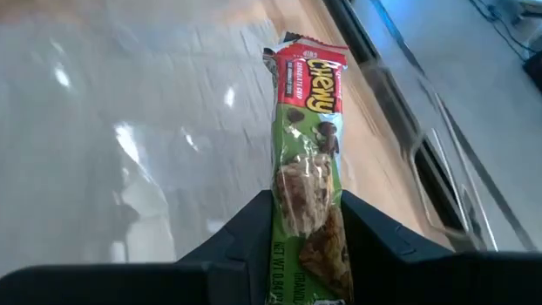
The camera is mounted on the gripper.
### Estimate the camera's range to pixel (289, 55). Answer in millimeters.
Approximately 124 mm.

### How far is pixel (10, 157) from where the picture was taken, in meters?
I'd say 0.212 m.

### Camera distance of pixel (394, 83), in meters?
About 0.336 m from the camera.

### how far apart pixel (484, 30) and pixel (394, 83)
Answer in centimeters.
Somewhere around 265.6 cm.

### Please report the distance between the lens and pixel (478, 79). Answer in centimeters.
Pixel (478, 79) sits about 191.8 cm away.

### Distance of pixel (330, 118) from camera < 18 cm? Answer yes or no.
yes

